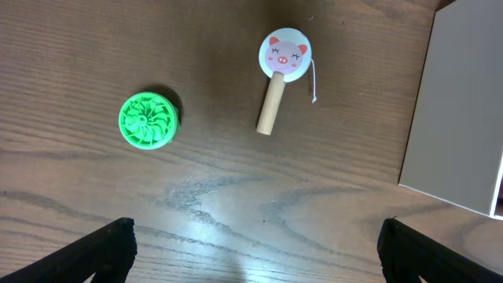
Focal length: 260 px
Answer: to be horizontally centred in the photo, the green toy at <149, 123> moves right.
To line up with the gripper, the white face disc at <285, 52> should be shifted sideways, as seen in the image, to the left.
The vertical direction in the picture that takes the white face disc at <285, 52> to the green toy at <149, 123> is down.
The side of the image the green toy at <149, 123> must move toward to reach the wooden handle at <277, 83> is the right.
